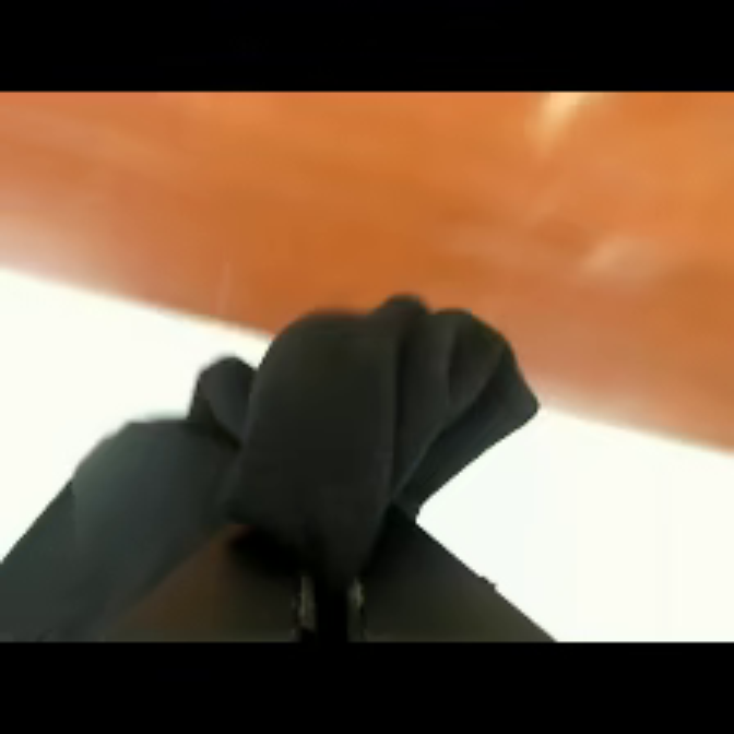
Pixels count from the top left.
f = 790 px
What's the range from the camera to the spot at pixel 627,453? ~22.6 in
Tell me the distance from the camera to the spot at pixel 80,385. ~20.1 in
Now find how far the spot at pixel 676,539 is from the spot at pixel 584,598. ~3.4 in
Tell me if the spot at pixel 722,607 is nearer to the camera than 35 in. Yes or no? yes
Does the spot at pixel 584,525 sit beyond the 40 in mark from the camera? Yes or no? no
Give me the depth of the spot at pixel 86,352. ~20.3 in
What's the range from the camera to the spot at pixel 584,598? ~21.1 in
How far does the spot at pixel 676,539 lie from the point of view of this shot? ~22.3 in
